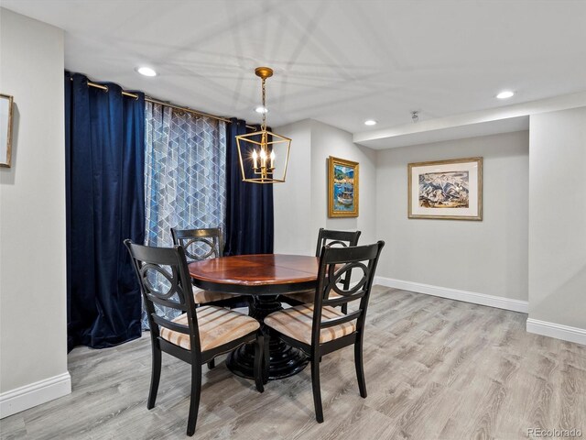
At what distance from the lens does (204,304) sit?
250 centimetres

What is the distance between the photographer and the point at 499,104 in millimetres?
3197

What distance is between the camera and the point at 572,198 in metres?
2.89

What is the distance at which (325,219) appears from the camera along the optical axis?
3.97m

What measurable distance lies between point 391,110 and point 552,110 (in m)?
1.51

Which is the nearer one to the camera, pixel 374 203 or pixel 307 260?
pixel 307 260

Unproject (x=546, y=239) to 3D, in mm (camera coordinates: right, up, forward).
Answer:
(2518, -196, 3039)

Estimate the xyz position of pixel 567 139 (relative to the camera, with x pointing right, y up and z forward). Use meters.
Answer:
(2.62, 0.77, 2.92)

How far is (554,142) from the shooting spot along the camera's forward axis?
2.99 meters

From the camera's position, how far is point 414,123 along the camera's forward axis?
3895 mm

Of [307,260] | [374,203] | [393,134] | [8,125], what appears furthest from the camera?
[374,203]

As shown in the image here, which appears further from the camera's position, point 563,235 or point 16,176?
point 563,235

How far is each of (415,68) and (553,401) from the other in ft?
8.18

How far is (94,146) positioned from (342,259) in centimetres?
236

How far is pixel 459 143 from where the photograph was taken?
415 centimetres

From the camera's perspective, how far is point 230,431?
1.66 meters

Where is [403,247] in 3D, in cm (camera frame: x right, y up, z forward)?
(170, -43, 470)

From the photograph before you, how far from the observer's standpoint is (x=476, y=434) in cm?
165

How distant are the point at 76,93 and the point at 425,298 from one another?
453 cm

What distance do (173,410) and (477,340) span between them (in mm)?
2641

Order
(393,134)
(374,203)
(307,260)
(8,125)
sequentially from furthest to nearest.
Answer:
1. (374,203)
2. (393,134)
3. (307,260)
4. (8,125)

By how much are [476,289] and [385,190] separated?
1.88m

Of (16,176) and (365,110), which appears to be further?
(365,110)
